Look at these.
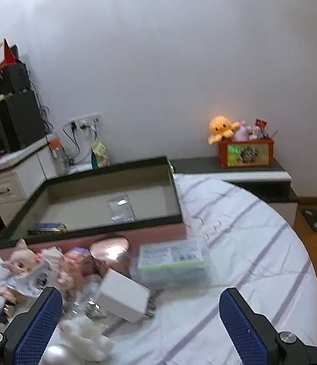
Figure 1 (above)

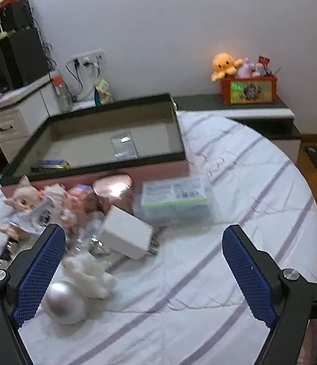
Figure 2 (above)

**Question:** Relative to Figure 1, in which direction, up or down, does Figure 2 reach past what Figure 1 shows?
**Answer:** down

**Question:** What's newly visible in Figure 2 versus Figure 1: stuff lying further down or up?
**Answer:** down

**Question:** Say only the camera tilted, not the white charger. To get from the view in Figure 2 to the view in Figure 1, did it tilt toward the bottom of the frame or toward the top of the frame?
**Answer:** toward the top of the frame

